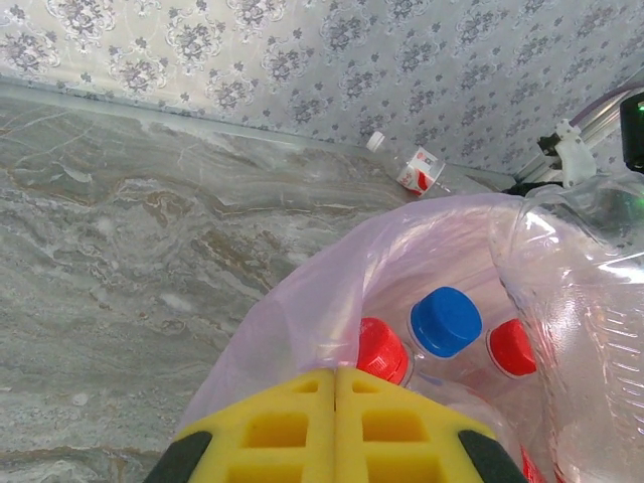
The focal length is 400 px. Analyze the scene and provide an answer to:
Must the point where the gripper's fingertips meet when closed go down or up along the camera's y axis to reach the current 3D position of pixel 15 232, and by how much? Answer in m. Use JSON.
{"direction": "up", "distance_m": 0.044}

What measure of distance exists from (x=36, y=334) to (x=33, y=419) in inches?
2.70

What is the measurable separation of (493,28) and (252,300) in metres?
0.488

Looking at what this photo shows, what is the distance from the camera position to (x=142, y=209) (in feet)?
1.429

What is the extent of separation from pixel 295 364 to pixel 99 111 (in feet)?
1.656

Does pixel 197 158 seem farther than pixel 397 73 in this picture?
No

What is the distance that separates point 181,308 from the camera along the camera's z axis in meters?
0.397

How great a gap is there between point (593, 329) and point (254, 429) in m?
0.158

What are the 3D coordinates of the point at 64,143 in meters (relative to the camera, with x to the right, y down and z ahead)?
(-0.294, -0.111, 0.439)

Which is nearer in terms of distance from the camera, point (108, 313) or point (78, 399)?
point (78, 399)

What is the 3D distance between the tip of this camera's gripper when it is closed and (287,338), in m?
0.023

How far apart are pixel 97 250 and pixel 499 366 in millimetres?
374

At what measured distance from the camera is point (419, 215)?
157 millimetres

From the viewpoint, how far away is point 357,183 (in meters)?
0.611

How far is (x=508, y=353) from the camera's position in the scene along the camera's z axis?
0.219 metres

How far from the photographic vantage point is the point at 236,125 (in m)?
0.582

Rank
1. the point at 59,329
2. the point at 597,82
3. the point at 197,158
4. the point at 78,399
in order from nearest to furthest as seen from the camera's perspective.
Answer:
1. the point at 78,399
2. the point at 59,329
3. the point at 197,158
4. the point at 597,82

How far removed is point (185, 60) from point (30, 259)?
0.955 feet

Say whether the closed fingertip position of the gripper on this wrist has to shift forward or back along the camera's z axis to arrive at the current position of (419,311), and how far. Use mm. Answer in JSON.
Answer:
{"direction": "forward", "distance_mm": 101}

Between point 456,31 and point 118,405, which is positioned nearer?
point 118,405

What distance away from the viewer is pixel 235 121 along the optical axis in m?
0.586

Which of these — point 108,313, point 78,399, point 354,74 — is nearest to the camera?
point 78,399

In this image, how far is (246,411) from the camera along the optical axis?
7.0 cm

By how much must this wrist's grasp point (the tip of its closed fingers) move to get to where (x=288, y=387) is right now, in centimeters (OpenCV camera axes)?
(-0.9, -0.6, -1.4)

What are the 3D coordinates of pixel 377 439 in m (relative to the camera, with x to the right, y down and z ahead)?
(0.009, 0.036, 0.071)

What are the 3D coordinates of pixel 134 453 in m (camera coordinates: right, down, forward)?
(-0.157, 0.172, 0.319)

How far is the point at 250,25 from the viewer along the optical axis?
18.48 inches
